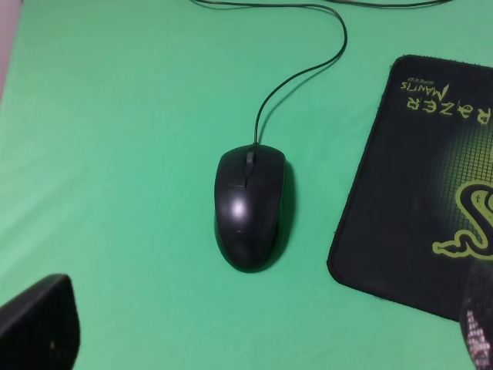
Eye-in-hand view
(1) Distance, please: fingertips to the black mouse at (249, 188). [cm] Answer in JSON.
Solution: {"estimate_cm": 24.4}
